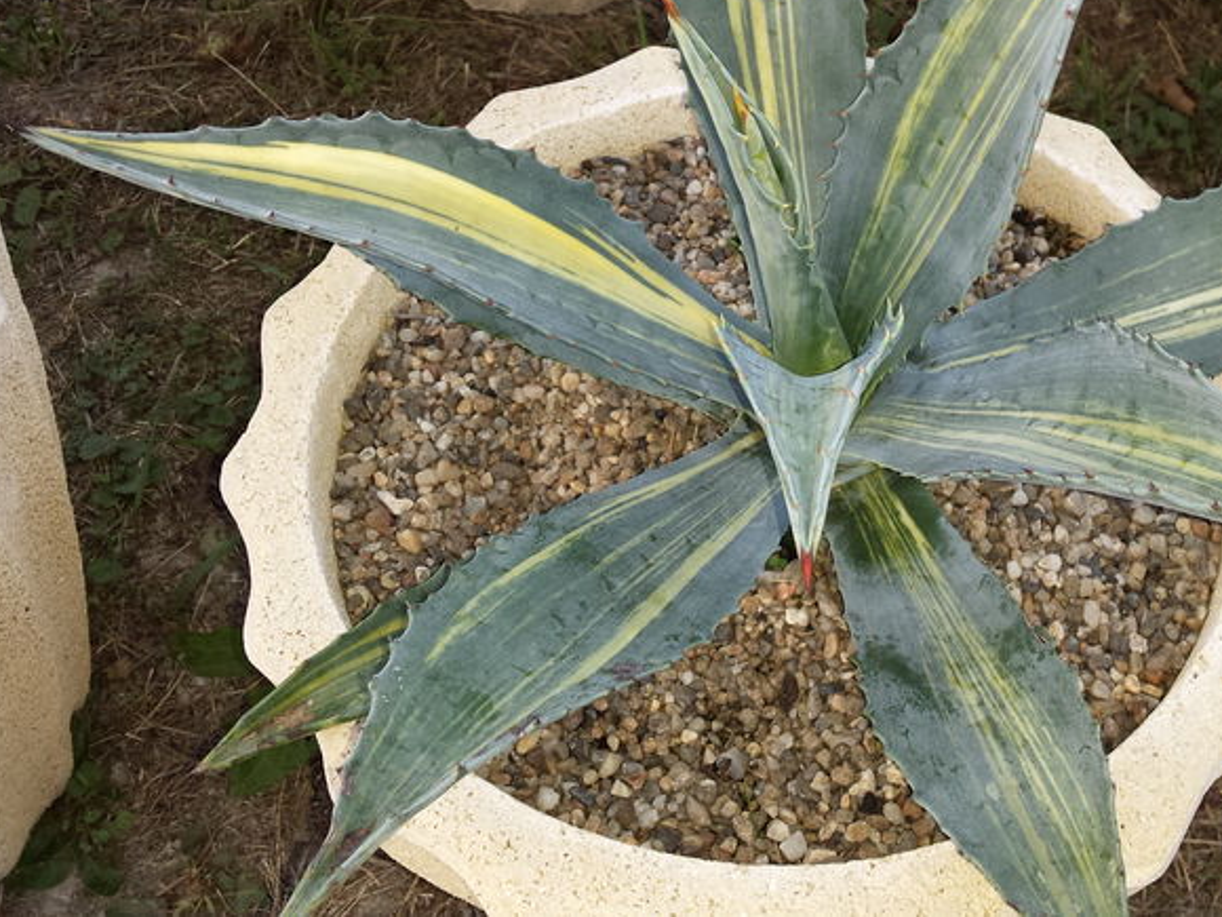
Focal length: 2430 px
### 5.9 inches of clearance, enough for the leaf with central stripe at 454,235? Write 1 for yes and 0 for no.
1

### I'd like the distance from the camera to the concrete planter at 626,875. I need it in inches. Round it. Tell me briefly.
Around 40 inches.

